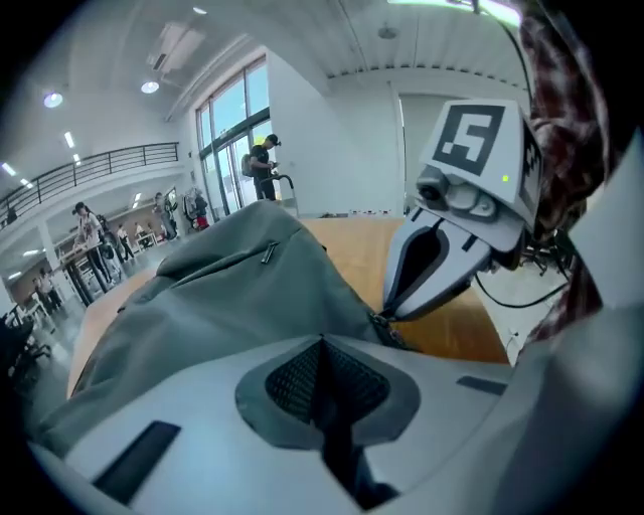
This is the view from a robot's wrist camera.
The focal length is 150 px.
- Could you estimate how far the spot at (284, 185) is from the camera? I need it in meters. Roughly is fine.
- Around 3.0 meters
- For this image, is the camera closer to the spot at (247, 132) or not, when compared with the spot at (369, 164)? Return a boolean.
- False
- Check: the spot at (227, 132) nearer than 1 meter to camera? Return a boolean.
- False
- Which one's nearer, the spot at (212, 213) or the spot at (309, 193)?
- The spot at (309, 193)
- How far off is the spot at (249, 139) from whoever took this picture? I need it in meters. Roughly is fine.
- Around 3.1 meters
- Find the real distance, not the image one, between the spot at (227, 132) and the spot at (247, 132). I need it in meters. Roughly is fine.
- Around 0.8 meters
- Checking: how far is the spot at (212, 213) from the spot at (369, 164)? I need it in meters. Roughly is fine.
- Around 5.4 meters
